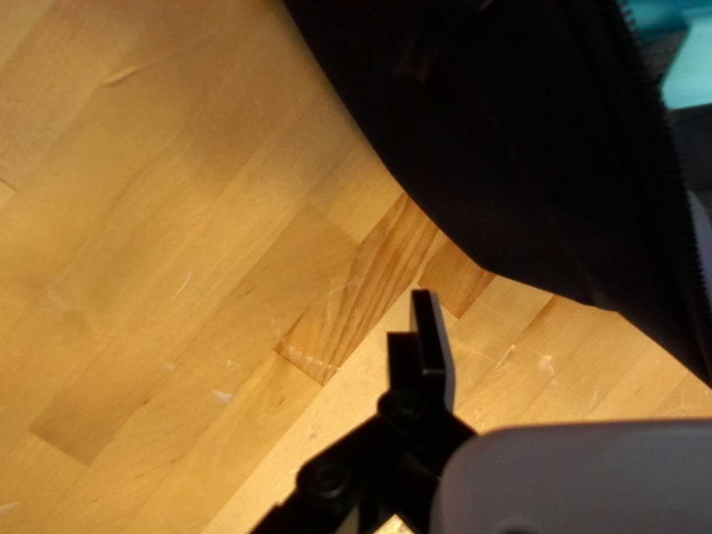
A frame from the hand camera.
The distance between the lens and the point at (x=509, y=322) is 23 centimetres.
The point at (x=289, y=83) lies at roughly 20 centimetres from the camera.
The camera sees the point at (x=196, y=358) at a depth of 21 centimetres.
